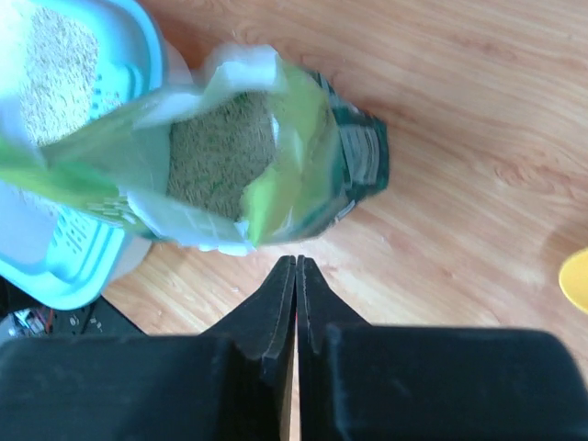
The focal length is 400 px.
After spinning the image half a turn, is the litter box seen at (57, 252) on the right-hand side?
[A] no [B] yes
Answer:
[B] yes
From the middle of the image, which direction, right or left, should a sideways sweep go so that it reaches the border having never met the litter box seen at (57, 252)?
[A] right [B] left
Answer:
[A] right
